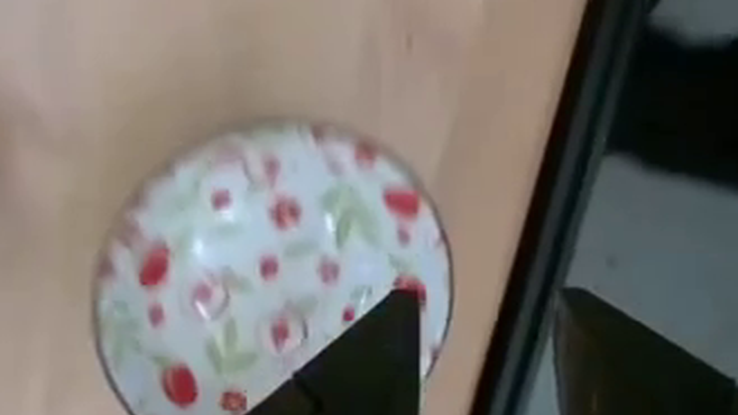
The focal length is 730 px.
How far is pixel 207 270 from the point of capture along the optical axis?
27.3 cm

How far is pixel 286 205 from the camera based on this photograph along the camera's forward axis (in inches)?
10.59

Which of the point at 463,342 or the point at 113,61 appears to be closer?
the point at 113,61

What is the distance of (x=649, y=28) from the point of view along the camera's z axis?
0.33 metres

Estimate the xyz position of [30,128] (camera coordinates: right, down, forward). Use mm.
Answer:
(-122, -28, 265)

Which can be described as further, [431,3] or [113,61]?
[431,3]

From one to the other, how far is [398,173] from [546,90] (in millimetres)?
104

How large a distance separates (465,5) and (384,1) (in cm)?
3.6

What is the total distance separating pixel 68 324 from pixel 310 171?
113mm

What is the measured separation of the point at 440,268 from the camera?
0.28 meters

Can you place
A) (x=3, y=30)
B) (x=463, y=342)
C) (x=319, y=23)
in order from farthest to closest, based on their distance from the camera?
(x=463, y=342) > (x=319, y=23) > (x=3, y=30)

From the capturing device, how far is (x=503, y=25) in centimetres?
31.0

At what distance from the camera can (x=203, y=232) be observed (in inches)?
10.46

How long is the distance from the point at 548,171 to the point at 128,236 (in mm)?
181

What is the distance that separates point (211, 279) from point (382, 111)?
0.10 meters

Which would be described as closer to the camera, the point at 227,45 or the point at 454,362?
the point at 227,45

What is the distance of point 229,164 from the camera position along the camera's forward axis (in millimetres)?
249

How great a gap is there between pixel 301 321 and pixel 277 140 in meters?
0.08

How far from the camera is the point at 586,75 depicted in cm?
32.0

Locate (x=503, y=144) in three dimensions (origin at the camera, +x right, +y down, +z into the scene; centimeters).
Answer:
(6.0, -2.8, 32.0)

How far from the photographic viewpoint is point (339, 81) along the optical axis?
29.4cm

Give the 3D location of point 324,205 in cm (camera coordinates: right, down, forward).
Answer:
(-1.6, -0.1, 27.1)

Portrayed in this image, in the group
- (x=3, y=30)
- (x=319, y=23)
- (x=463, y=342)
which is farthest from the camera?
(x=463, y=342)
